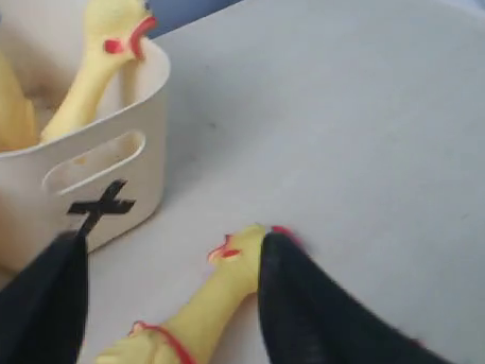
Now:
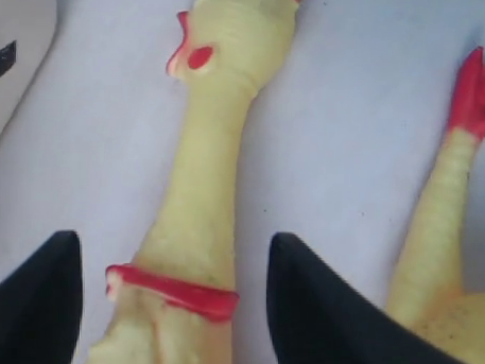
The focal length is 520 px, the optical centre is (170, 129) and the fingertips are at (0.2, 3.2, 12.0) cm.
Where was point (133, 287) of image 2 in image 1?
[149, 330]
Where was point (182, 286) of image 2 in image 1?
[176, 342]
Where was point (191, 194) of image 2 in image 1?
[199, 310]
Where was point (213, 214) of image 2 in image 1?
[208, 326]
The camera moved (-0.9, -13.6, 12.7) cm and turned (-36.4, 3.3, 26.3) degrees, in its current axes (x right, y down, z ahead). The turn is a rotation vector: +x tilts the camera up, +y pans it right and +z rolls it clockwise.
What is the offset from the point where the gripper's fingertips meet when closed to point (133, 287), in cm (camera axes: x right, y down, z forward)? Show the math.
Same point in image 1: (149, 330)
Lens distortion: small
With the camera's turn undone = (149, 330) rotated by (36.4, -3.3, -26.3) degrees = (133, -6)
Shift in y = -6 − 287 = -293 px
Pixels from centre = -6 − 129 = -135 px
Depth = (focal length × move down − pixels from centre × move ahead) / shift = (520 × (-13.6) − (-135) × 12.7) / (-293) = (-7072 − (-1714.5)) / (-293) = -5357.5 / (-293) = 18.3 cm
Right of the camera = (x − centre x) × depth / focal length = (133 − 170) × 18.3 / 520 = -1.3 cm
Down from the camera = (y − centre y) × depth / focal length = (287 − 129) × 18.3 / 520 = 5.6 cm
From the fingertips = (right, down, depth) − fingertips = (-1.3, 5.6, 18.3) − (0.2, 3.2, 12.0) = (-1.5, 2.4, 6.3) cm
Is that point where the fingertips would close? no
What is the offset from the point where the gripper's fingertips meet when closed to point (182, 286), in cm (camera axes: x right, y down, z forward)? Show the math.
Same point in image 1: (176, 342)
Lens distortion: small
With the camera's turn undone = (176, 342) rotated by (36.4, -3.3, -26.3) degrees = (161, -7)
Shift in y = -7 − 286 = -293 px
Pixels from centre = -7 − 129 = -136 px
Depth = (focal length × move down − pixels from centre × move ahead) / shift = (520 × (-13.6) − (-136) × 12.7) / (-293) = (-7072 − (-1727.2)) / (-293) = -5344.8 / (-293) = 18.2 cm
Right of the camera = (x − centre x) × depth / focal length = (182 − 170) × 18.2 / 520 = 0.4 cm
Down from the camera = (y − centre y) × depth / focal length = (286 − 129) × 18.2 / 520 = 5.5 cm
From the fingertips = (right, down, depth) − fingertips = (0.4, 5.5, 18.2) − (0.2, 3.2, 12.0) = (0.2, 2.3, 6.2) cm
Is that point where the fingertips would close? no
